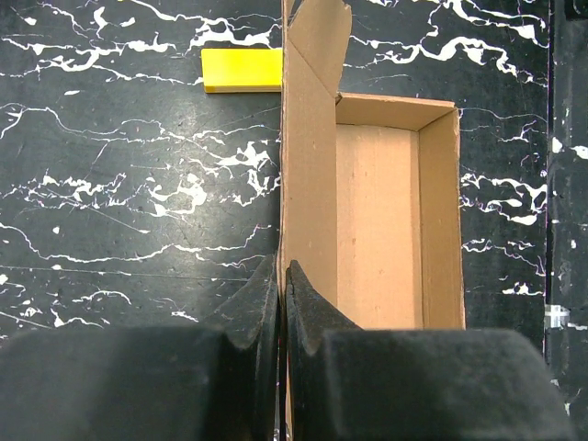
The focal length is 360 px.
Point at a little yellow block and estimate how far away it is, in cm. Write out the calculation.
Location: (230, 69)
Edges: (242, 49), (242, 91)
Apparent size = 91 - 49 = 42 px
Actual size ≈ 3.2 cm
Distance from the camera = focal length · actual size / apparent size = 360 · 3.2 / 42 = 27.4 cm
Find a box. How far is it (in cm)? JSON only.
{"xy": [370, 161], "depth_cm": 29.7}
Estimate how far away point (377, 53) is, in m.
0.309
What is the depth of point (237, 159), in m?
0.284
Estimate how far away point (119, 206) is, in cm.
26.7
